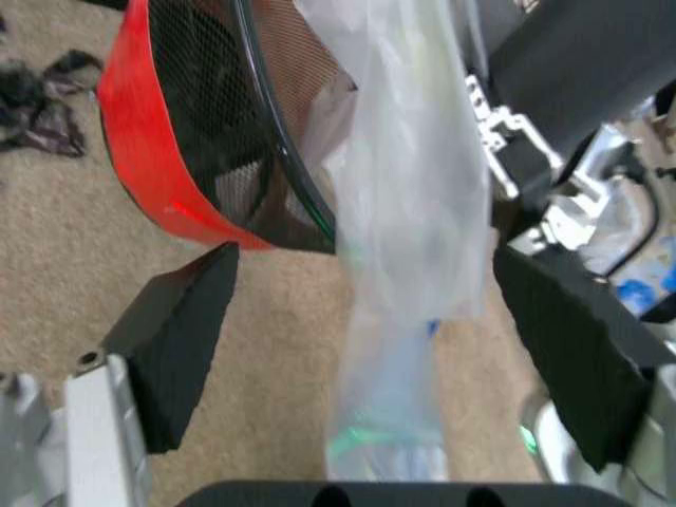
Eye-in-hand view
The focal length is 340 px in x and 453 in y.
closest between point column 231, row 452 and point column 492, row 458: point column 231, row 452
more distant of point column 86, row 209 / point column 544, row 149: point column 86, row 209
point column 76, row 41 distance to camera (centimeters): 41.8
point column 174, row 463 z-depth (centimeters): 33.7
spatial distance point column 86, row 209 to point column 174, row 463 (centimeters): 22.4
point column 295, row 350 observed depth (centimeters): 45.5
